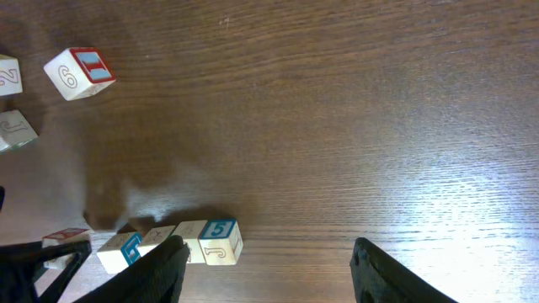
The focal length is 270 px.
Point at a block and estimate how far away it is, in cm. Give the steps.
Pixel: (79, 72)
Edges: (56, 87), (102, 57)
Size in pixels = sqrt((102 - 56)^2 + (87 - 57)^2) = 55 px
Physical size ≈ 4.2 cm
Depth = focal length * physical size / size in pixels = 270 * 4.2 / 55 = 20.6 cm
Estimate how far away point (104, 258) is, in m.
0.28
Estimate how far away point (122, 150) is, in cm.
26.3
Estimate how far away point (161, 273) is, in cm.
7.5
